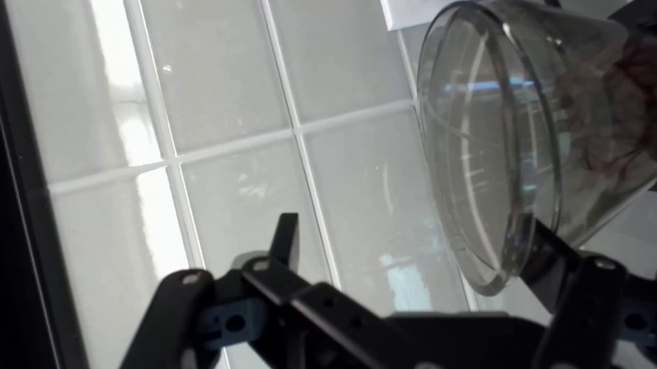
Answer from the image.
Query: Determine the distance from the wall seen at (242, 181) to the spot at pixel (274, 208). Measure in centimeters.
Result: 3.4
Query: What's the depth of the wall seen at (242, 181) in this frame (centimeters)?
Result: 31.4
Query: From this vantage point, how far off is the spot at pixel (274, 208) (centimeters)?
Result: 31.4
